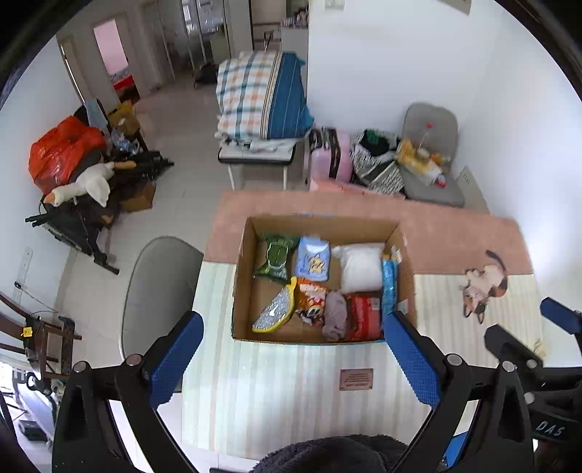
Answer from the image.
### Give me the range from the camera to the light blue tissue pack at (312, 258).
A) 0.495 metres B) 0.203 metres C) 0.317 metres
A

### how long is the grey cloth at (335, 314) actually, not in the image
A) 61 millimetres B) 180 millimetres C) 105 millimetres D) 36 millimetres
C

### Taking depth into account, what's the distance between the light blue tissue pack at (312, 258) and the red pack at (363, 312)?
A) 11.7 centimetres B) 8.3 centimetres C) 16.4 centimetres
C

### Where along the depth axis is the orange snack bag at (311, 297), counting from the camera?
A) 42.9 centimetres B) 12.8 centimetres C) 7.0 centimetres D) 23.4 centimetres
A

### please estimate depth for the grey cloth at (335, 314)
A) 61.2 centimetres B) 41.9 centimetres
B

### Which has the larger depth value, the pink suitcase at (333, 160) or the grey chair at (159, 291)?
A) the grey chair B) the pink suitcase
B

